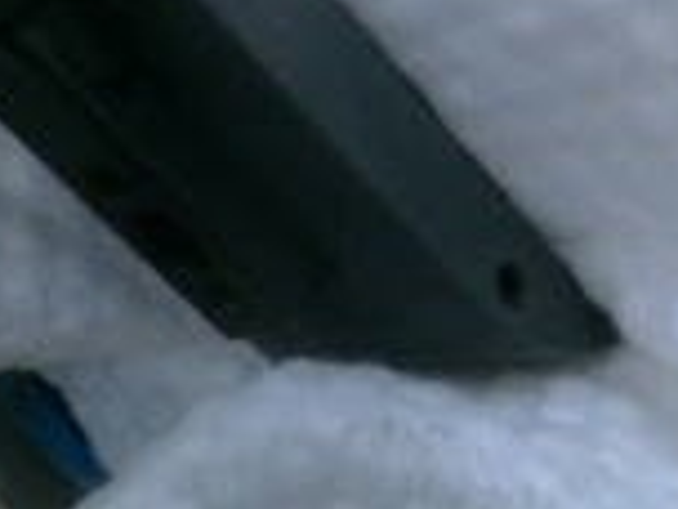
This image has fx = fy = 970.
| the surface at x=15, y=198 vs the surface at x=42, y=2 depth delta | 1 inch. |
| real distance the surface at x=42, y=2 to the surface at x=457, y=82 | 1 inch. |
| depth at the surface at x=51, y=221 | 3 inches. |
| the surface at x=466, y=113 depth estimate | 2 inches. |
